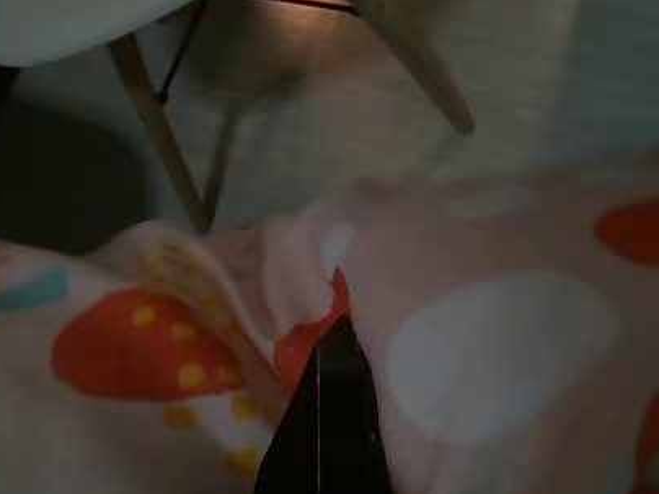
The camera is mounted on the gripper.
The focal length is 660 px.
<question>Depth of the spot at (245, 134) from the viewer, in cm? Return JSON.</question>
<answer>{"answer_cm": 85.4}</answer>
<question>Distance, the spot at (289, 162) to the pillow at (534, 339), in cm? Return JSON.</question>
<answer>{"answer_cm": 76.5}</answer>
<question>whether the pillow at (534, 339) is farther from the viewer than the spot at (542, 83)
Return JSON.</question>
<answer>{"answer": false}</answer>
